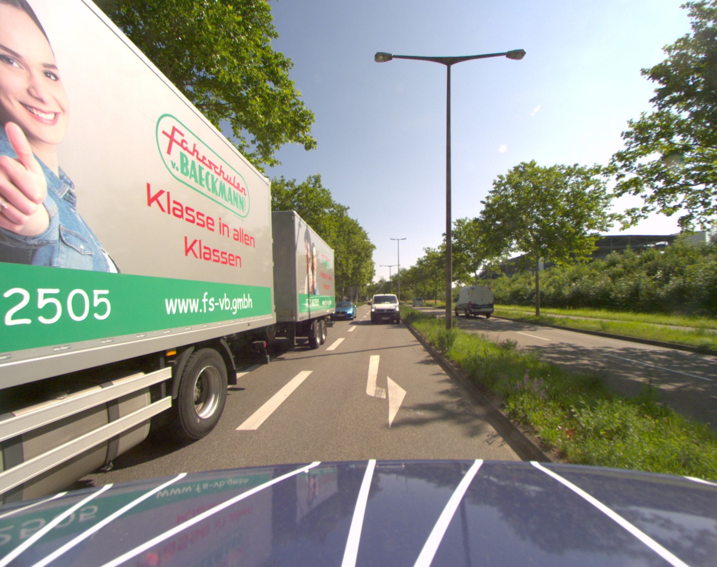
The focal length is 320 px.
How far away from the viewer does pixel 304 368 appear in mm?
7809

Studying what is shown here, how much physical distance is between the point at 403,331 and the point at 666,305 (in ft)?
74.4

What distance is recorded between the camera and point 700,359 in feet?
27.7

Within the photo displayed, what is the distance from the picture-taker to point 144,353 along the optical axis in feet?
9.06

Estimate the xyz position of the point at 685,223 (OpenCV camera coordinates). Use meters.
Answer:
(12.25, -2.22, 11.45)

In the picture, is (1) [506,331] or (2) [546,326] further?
(2) [546,326]

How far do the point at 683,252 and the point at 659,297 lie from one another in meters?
7.09

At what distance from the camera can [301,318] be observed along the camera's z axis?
7.83 metres

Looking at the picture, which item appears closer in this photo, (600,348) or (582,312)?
(600,348)

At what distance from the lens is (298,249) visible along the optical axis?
790 cm

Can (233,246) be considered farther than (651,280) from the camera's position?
No

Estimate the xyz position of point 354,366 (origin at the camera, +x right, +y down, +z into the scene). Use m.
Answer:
(-0.11, 2.09, 7.79)

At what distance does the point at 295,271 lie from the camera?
7.35 m

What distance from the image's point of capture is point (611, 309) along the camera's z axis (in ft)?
95.8

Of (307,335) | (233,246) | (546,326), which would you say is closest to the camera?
(233,246)

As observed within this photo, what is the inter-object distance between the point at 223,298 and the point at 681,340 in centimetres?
1429

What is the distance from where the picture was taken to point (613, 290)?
30221 mm

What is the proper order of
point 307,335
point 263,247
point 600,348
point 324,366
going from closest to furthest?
1. point 263,247
2. point 324,366
3. point 307,335
4. point 600,348

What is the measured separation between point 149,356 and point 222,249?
1.76 m

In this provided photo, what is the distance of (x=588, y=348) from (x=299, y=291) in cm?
990

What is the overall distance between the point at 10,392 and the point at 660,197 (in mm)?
16291

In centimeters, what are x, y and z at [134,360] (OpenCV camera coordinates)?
(-184, 64, 264)

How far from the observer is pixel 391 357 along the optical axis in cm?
886
